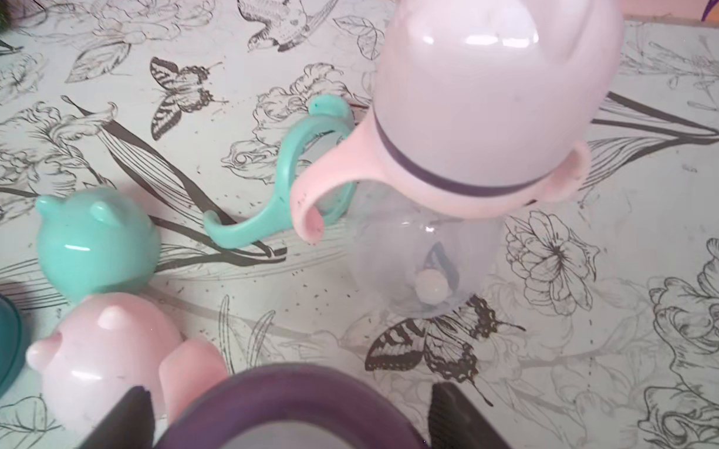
Prompt: Camera-to-spot at column 33, row 202 range?
Response: Approximately 10.2 in

Prompt: Where in the image do you see a pink eared cap, and how far from the camera (in inches)?
Response: column 493, row 82, 4.3 in

Prompt: How distant is the spot at column 134, row 212 from the spot at column 146, row 88?
Response: Approximately 5.9 in

